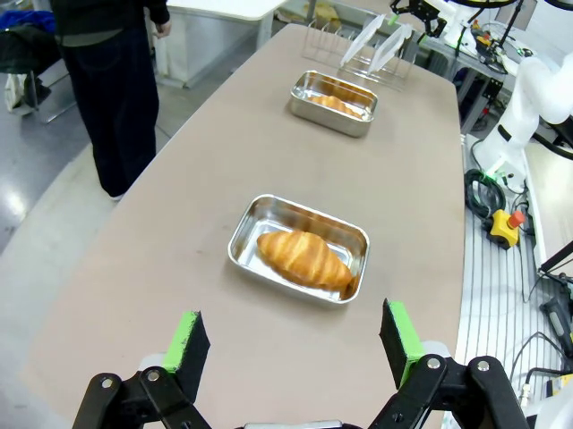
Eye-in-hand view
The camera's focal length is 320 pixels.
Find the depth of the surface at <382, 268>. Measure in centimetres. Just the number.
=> 51
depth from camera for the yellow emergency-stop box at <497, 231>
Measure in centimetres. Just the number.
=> 73
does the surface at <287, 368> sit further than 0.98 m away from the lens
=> no
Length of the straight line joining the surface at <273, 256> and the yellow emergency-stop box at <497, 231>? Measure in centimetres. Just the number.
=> 63
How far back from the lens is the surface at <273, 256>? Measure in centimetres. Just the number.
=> 46
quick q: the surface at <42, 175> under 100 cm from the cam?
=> no
